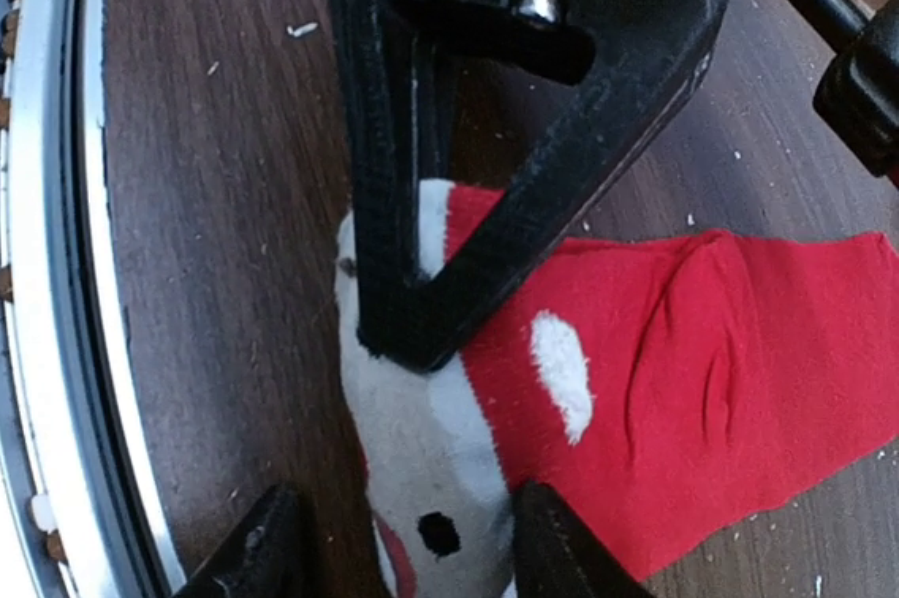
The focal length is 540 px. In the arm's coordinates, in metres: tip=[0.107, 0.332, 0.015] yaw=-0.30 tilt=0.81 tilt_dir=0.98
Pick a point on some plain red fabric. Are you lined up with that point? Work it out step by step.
Plain red fabric: at (738, 353)
Spot straight below the gripper: (408, 512)
Error right in the image ≈ 0.099 m
Error up in the image ≈ 0.029 m
Image right, in the arm's axes = (cos(yaw), sin(yaw)) = (cos(-0.30), sin(-0.30)) = (0.955, -0.296)
Image up, in the arm's axes = (-sin(yaw), cos(yaw)) = (0.296, 0.955)
Move = error right · image right + error up · image up = 0.099 · (0.955, -0.296) + 0.029 · (0.296, 0.955) = (0.103, -0.002) m
New position = tip + move = (0.107, 0.332) + (0.103, -0.002) = (0.210, 0.330) m
Length of the move = √(0.103² + (-0.002)²) = 0.103 m
Lined up (within 0.02 m)? 0.103 ≥ 0.02, so no
